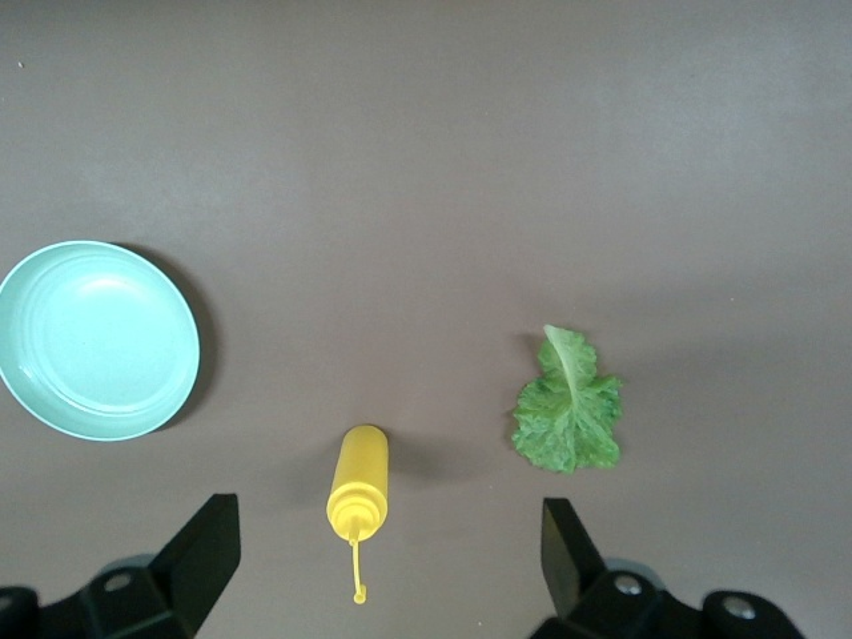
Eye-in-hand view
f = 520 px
Relative to the gripper, the yellow squeeze bottle at 356,509 is on the left.
The vertical component of the yellow squeeze bottle at 356,509's offset from the gripper axis, in the wrist image, is 11cm down.
The gap from the gripper tips to the leaf at 566,413 is around 38cm.
The forward offset of the yellow squeeze bottle at 356,509 from the gripper's fingertips along the gripper's pointing direction is 22cm.
